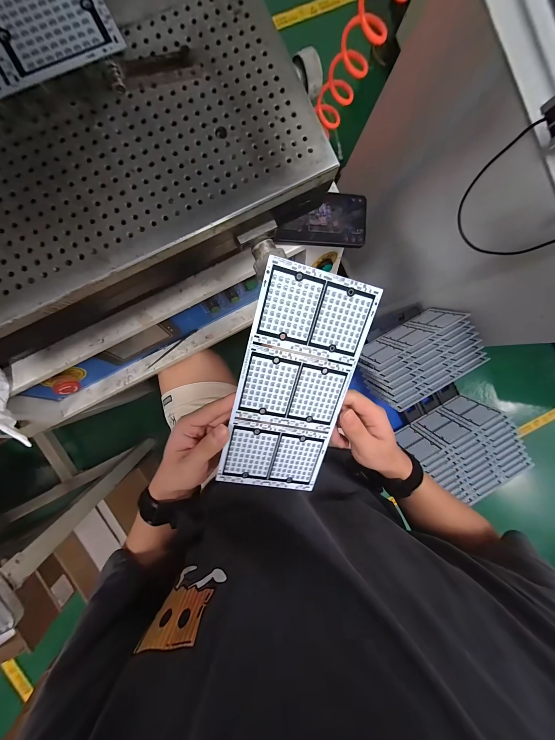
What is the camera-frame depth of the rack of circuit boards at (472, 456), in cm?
64.2
